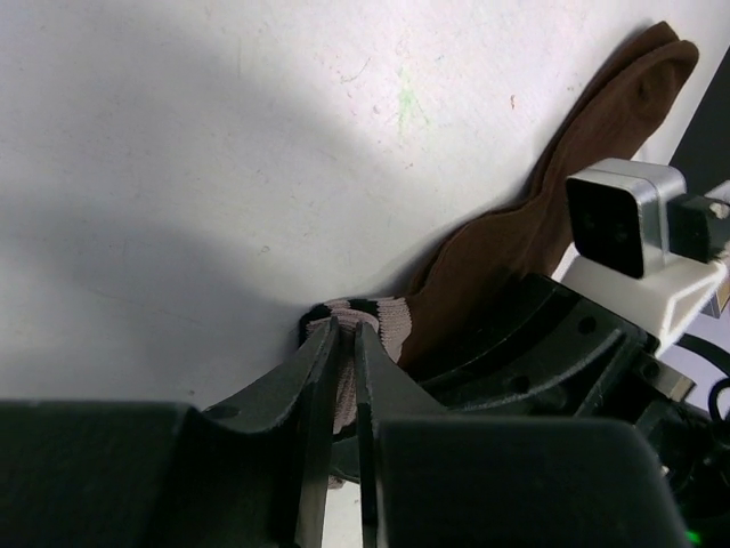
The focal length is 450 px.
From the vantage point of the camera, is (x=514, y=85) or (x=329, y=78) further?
(x=514, y=85)

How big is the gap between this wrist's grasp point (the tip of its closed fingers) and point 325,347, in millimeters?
29

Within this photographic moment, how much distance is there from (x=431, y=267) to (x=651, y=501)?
154mm

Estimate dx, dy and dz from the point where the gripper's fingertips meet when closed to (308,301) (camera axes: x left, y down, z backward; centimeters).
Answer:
(1.3, -0.9, -0.3)

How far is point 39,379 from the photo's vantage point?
4.09 inches

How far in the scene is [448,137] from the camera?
0.168 m

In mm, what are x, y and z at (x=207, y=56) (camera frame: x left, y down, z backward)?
(36, -51, -102)

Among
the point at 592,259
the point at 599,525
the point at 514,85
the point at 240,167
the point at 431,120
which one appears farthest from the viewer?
the point at 592,259

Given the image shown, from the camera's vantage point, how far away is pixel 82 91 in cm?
8.9

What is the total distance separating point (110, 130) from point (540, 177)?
0.617 ft

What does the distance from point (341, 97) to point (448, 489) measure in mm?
121

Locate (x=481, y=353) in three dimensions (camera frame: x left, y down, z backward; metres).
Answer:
(-0.050, 0.032, -0.188)

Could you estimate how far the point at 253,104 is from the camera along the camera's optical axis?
114mm

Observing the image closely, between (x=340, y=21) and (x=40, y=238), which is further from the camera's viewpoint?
(x=340, y=21)

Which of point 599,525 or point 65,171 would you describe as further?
point 65,171

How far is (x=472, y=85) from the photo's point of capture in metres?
0.167

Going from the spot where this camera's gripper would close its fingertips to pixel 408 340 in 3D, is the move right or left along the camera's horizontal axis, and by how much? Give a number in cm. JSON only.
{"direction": "right", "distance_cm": 2.5}

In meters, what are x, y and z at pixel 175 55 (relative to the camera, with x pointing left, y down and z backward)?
(0.042, -0.049, -0.098)

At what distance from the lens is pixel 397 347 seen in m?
0.177

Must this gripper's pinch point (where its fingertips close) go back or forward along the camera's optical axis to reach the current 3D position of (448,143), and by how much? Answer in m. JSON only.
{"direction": "forward", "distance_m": 0.020}

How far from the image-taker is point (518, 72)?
0.182 metres

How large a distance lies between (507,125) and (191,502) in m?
0.189

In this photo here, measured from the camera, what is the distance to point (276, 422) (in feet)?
0.216

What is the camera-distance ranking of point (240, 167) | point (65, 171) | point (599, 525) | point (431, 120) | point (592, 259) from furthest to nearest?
1. point (592, 259)
2. point (431, 120)
3. point (240, 167)
4. point (65, 171)
5. point (599, 525)

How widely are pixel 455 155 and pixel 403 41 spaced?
0.051m

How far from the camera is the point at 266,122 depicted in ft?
0.388

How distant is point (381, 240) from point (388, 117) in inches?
1.71
